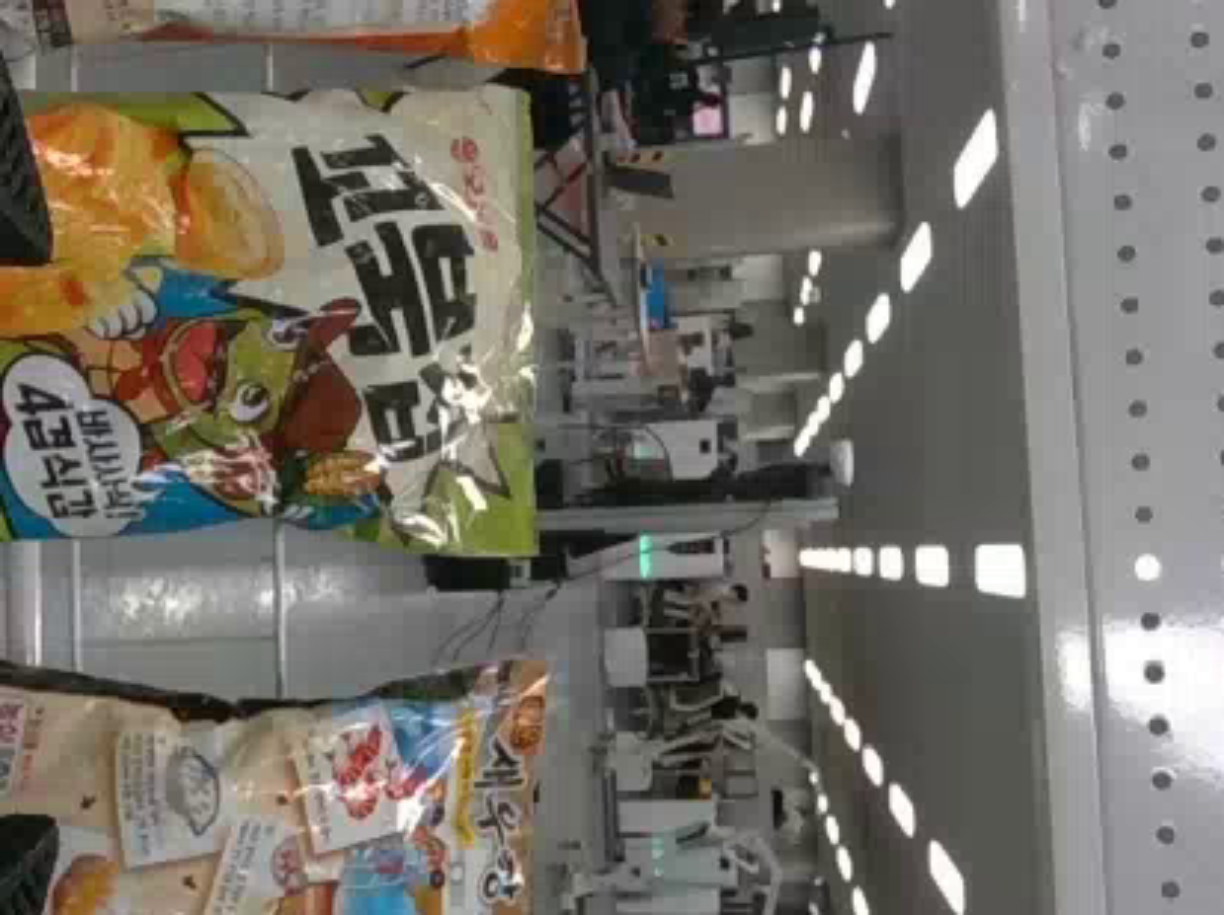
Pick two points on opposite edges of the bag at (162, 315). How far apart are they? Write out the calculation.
True size ≈ 12.7 cm
Edge pixels: (155, 98), (170, 527)
Apparent size = √((170 − 155)² + (527 − 98)²) = 429 px
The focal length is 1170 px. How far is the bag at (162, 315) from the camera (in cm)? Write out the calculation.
Distance = focal length × true size / apparent size = 1170 × 12.7 / 429 = 34.6 cm
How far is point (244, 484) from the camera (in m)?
0.349
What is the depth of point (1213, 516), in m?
0.348
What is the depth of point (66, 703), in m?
0.316
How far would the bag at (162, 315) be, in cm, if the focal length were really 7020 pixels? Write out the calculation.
Distance = focal length × true size / apparent size = 7020 × 12.7 / 429 = 207.8 cm
